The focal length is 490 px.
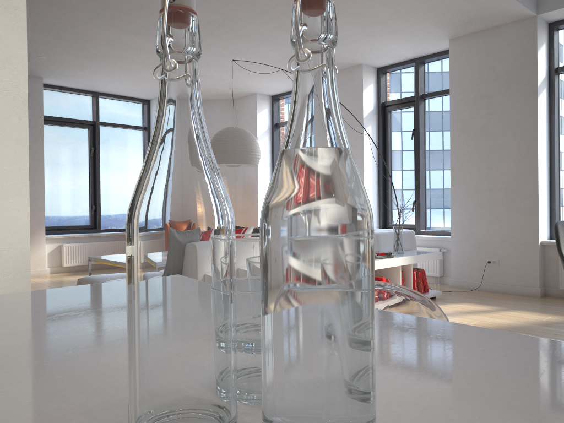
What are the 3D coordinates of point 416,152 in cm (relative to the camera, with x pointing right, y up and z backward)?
(183, 80, -664)

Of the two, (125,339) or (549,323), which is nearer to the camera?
(125,339)

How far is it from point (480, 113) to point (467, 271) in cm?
185

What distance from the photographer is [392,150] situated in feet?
23.2

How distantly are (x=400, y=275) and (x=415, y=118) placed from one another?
2739 mm

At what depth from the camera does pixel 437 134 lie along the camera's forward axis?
6.55 meters

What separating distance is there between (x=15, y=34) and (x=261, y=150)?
691 centimetres

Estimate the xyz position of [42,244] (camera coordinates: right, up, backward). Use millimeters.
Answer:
(-3630, -504, -7391)

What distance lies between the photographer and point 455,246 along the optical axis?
589 cm

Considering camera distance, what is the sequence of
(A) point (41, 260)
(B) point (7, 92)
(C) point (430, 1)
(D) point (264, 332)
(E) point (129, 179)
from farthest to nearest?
1. (E) point (129, 179)
2. (A) point (41, 260)
3. (C) point (430, 1)
4. (B) point (7, 92)
5. (D) point (264, 332)

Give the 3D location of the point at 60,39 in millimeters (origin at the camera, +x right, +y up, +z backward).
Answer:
(-2614, 2023, -5760)

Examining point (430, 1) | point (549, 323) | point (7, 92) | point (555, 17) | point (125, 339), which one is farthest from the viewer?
point (555, 17)

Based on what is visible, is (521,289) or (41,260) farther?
(41,260)

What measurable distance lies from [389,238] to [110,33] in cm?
388

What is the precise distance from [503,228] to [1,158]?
5.12m

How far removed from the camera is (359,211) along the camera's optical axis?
0.26m

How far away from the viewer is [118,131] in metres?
8.70

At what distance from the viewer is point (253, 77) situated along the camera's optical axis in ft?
24.7

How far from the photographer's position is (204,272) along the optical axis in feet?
0.89

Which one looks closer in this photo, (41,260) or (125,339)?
(125,339)

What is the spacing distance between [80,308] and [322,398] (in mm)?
540

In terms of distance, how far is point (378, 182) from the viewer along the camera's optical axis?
23.3 feet

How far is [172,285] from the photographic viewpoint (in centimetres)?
27
